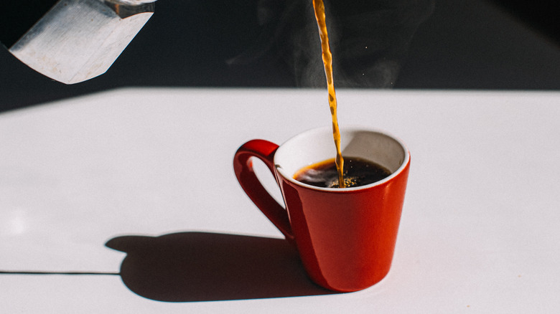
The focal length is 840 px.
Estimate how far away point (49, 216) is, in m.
0.657
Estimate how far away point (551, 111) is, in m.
0.759
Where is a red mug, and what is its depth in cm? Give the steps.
Position in the image: (332, 213)
Opposite edges: (266, 140), (390, 267)
Apparent size = sqrt((390 - 266)^2 + (267 - 140)^2) = 177 px
Real size ≈ 11.4 cm
Distance = focal length * real size / apparent size = 840 * 11.4 / 177 = 54.1 cm
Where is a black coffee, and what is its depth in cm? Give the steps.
Position in the image: (350, 173)
Opposite edges: (294, 175), (390, 171)
Apparent size = sqrt((390 - 294)^2 + (175 - 171)^2) = 96 px
Real size ≈ 6.5 cm
Distance = focal length * real size / apparent size = 840 * 6.5 / 96 = 56.9 cm
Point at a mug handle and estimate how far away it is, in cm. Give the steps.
Position in the image: (256, 185)
Opposite edges: (245, 143), (292, 244)
Apparent size = sqrt((292 - 245)^2 + (244 - 143)^2) = 111 px
Real size ≈ 7.5 cm
Distance = focal length * real size / apparent size = 840 * 7.5 / 111 = 56.8 cm
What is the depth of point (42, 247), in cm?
62.2
